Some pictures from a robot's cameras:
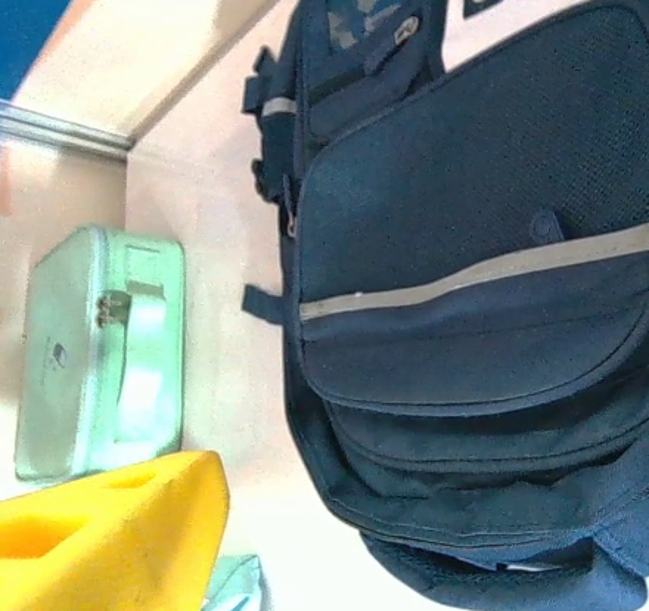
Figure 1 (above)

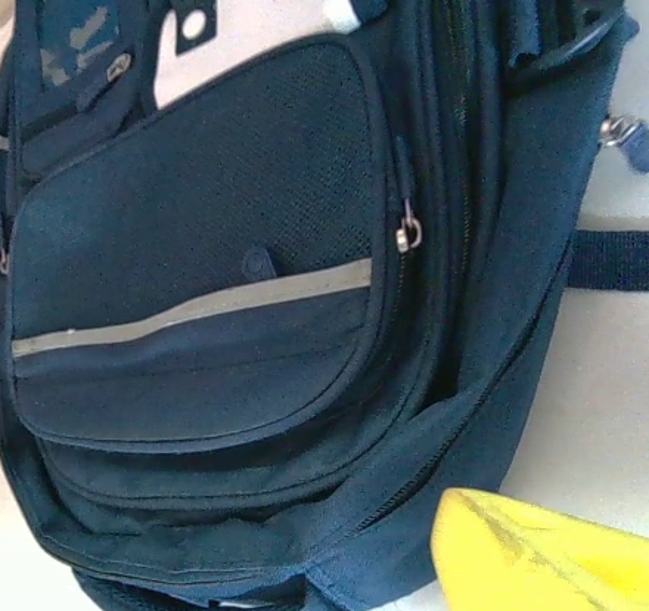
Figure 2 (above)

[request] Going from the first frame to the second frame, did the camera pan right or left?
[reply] Right.
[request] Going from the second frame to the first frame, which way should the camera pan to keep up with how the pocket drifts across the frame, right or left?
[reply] Right.
